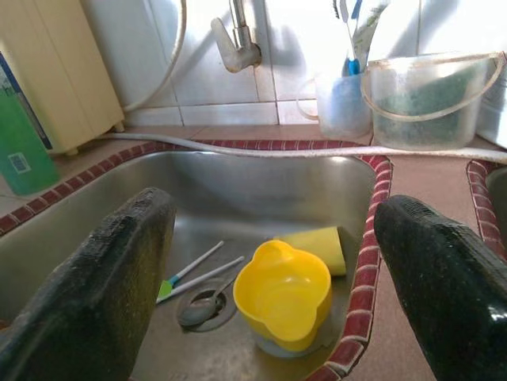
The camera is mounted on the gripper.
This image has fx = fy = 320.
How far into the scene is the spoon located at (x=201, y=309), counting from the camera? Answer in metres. about 0.416 m
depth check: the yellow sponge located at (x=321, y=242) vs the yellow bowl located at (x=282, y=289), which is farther the yellow sponge
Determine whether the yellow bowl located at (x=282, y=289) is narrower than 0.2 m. yes
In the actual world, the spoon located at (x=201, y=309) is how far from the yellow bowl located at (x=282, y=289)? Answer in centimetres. about 11.8 cm
